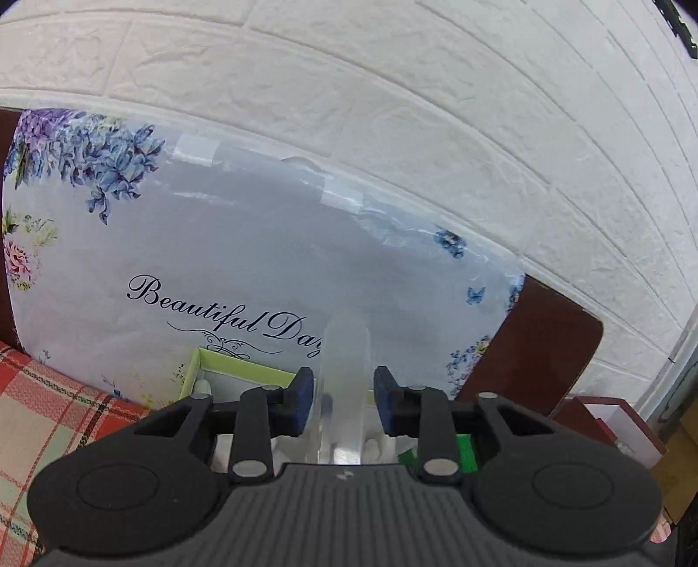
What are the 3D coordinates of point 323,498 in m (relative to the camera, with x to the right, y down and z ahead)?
(-0.004, 0.038, 0.051)

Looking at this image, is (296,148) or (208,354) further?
(208,354)

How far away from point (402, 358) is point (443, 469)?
226 millimetres

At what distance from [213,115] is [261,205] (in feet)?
0.260

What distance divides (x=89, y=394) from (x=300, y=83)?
1.107ft

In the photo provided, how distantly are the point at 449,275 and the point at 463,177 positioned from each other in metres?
0.082

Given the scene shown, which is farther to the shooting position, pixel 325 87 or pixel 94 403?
pixel 94 403

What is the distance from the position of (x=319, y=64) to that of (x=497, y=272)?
0.719 feet

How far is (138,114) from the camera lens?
17.6cm

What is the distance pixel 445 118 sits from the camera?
216mm

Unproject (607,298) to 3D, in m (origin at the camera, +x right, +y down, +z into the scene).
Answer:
(0.358, 0.005, 0.334)

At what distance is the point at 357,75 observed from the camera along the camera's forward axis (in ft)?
0.636

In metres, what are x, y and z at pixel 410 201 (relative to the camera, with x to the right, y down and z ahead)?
(0.052, -0.073, 0.243)

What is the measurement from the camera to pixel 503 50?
189 mm

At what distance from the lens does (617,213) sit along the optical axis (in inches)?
10.85

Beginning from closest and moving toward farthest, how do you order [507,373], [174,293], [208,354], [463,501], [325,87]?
[463,501] → [325,87] → [174,293] → [208,354] → [507,373]

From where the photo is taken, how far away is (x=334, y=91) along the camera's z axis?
19.8 centimetres

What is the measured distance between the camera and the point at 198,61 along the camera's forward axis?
170mm

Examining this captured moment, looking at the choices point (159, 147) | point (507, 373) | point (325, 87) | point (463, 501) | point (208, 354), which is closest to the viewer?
point (463, 501)

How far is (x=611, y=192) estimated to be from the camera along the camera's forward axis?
0.262 meters

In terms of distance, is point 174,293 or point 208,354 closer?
point 174,293

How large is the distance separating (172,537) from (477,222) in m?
0.285

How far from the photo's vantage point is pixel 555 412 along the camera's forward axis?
1.386ft
